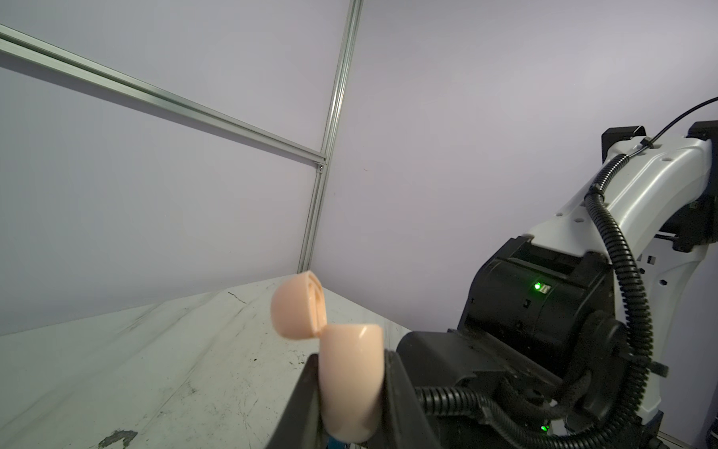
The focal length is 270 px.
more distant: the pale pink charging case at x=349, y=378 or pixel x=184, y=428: pixel x=184, y=428
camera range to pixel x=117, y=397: 13.4 inches
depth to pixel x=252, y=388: 16.2 inches
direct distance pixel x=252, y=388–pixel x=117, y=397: 6.4 inches
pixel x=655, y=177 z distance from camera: 8.4 inches
